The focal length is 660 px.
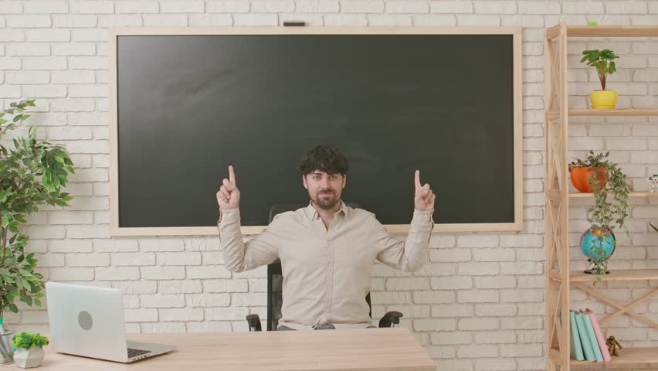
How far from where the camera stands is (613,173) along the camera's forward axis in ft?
10.9

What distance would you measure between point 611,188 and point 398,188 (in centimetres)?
107

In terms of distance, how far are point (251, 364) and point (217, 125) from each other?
1.76 metres

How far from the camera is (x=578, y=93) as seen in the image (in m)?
3.54

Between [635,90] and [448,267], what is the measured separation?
55.1 inches

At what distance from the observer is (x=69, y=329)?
205cm

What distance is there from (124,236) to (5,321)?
0.77 m

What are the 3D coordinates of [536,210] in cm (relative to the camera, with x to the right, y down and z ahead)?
(112, 14, 355)

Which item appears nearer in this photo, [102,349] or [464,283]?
[102,349]

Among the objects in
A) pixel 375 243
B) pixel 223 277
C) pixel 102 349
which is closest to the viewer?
pixel 102 349

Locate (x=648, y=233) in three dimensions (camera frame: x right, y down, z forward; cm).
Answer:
(176, 27, 361)

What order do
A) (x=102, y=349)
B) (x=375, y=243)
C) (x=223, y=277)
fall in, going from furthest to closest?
(x=223, y=277)
(x=375, y=243)
(x=102, y=349)

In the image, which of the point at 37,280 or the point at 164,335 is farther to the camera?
the point at 37,280

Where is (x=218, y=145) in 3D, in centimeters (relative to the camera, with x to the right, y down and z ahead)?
(-58, -21, 345)

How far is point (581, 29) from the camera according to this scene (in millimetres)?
3275

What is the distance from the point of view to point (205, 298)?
3.49 m

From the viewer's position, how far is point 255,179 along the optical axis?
11.3 ft

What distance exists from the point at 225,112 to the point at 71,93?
0.81 metres

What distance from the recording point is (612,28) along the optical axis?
326 cm

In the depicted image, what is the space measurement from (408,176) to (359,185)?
0.87 feet

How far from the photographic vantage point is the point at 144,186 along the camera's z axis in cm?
344

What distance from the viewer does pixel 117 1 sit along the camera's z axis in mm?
3422
